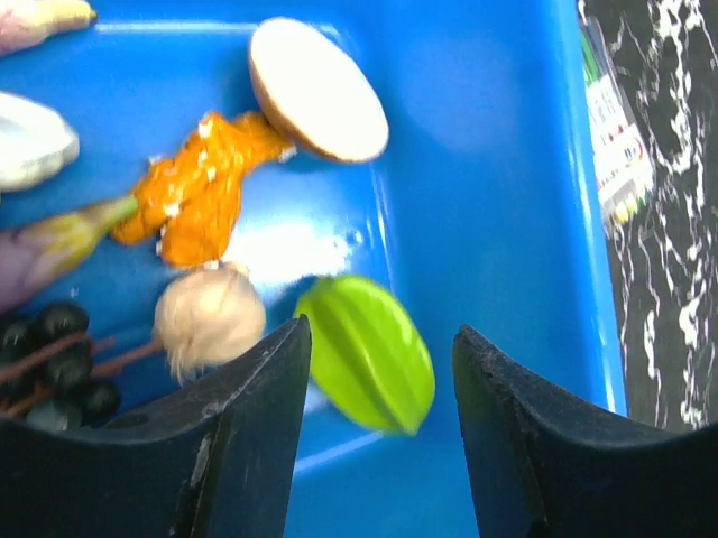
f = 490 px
Depth reading at the spot at (x=515, y=141)?
Answer: Approximately 20.1 centimetres
How far apart are the spot at (x=159, y=218) and the spot at (x=515, y=141) in real space, point to point?
Answer: Approximately 16.0 centimetres
what is distance of the spot at (x=542, y=512) to the camera
Answer: Approximately 6.6 centimetres
Depth reading at the spot at (x=74, y=152)?
Answer: Approximately 20.4 centimetres
